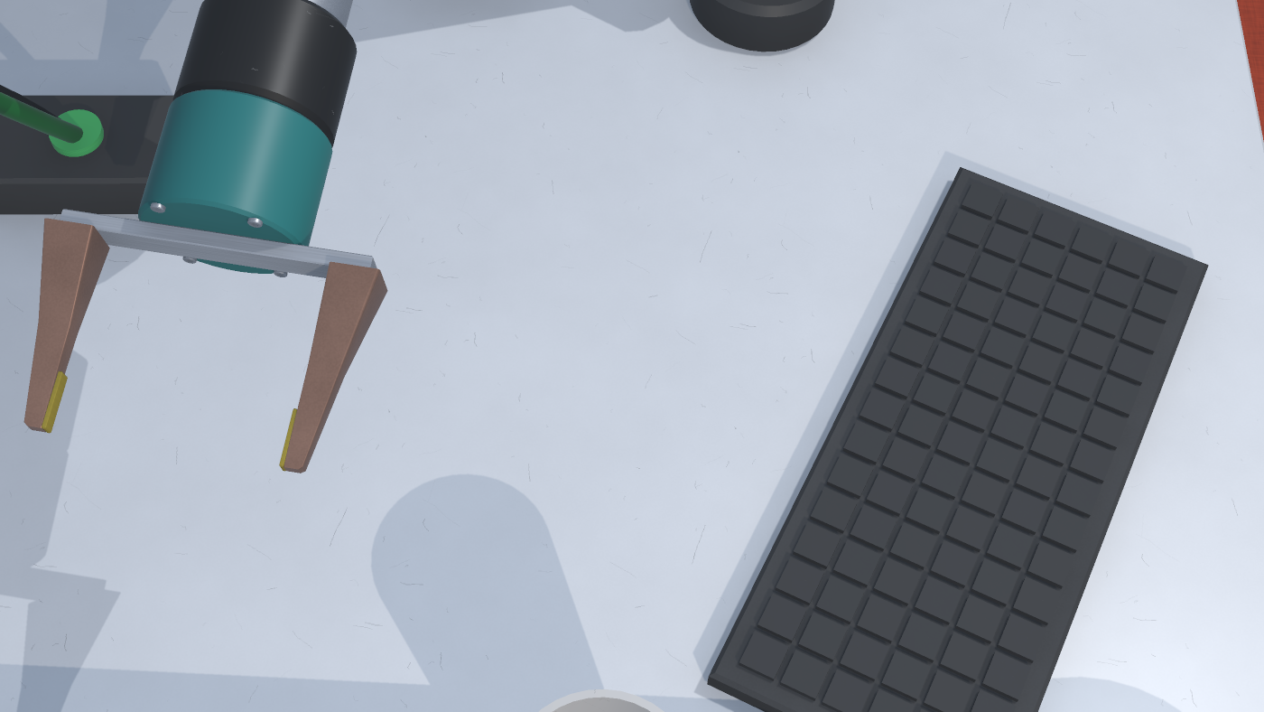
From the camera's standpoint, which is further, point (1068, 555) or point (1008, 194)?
point (1008, 194)

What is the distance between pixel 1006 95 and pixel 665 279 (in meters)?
0.22

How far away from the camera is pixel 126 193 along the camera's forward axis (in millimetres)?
813

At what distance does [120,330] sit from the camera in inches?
31.30

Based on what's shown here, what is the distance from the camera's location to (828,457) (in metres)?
0.75

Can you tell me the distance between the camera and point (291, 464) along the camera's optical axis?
1.817 ft

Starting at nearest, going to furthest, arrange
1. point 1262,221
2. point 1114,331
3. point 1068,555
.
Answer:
point 1068,555 → point 1114,331 → point 1262,221

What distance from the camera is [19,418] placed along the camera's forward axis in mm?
770

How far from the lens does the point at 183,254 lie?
58.8 cm

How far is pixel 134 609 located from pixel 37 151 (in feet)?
0.79

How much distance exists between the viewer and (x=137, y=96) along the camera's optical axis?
2.724 ft

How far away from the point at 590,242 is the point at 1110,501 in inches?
10.89

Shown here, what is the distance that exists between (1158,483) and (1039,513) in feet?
0.23

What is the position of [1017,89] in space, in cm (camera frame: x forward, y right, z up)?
(88.3, 20.5, 14.1)

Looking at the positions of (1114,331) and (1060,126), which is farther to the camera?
(1060,126)

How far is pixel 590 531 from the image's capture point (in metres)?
0.75

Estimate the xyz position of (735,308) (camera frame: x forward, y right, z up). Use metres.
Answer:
(0.809, 0.050, 0.023)

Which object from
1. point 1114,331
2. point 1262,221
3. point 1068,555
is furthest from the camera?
point 1262,221

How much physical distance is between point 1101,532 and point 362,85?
43.6 centimetres

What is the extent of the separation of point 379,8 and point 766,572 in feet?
1.27

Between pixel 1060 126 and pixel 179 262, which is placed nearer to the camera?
pixel 179 262

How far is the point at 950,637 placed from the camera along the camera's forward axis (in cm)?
71.1

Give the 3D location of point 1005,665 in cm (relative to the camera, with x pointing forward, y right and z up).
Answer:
(70.2, 15.8, -13.1)
